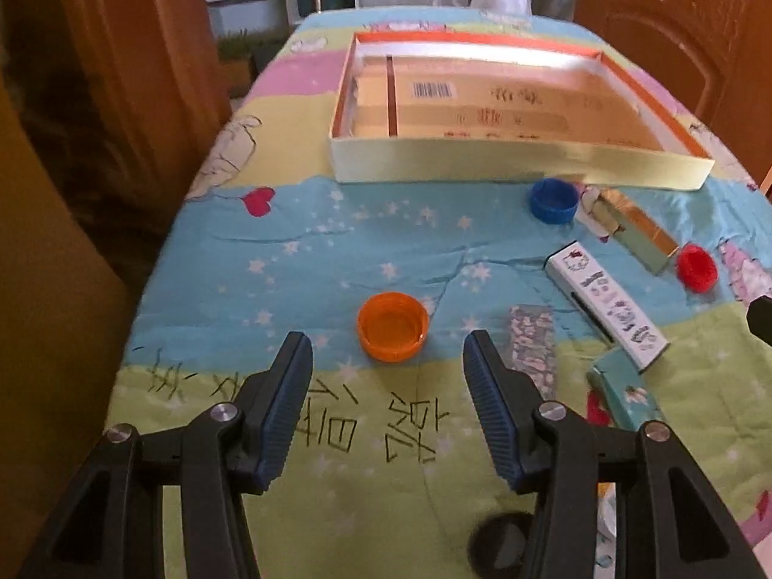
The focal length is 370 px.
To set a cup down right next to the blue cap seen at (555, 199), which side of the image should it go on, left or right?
right
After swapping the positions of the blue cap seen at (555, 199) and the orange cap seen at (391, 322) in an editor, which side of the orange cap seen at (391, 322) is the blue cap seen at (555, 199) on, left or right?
left
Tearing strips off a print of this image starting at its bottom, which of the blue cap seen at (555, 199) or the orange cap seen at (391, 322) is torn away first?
the orange cap
